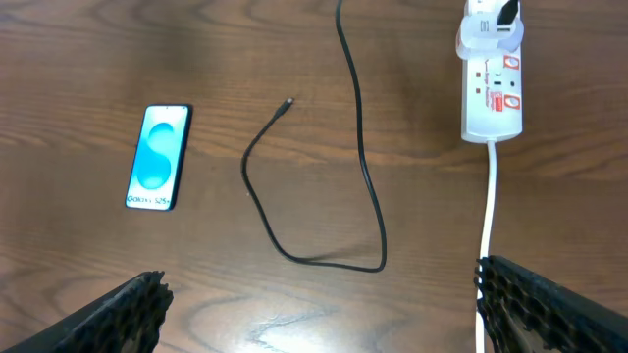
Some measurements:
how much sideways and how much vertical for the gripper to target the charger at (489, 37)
right: 21 cm, up: 6 cm
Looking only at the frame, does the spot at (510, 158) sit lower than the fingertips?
no
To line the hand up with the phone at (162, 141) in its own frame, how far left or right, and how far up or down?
left: 22 cm, down: 8 cm
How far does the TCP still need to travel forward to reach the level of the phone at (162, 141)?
36 cm
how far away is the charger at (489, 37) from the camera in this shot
37 cm
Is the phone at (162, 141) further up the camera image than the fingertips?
yes
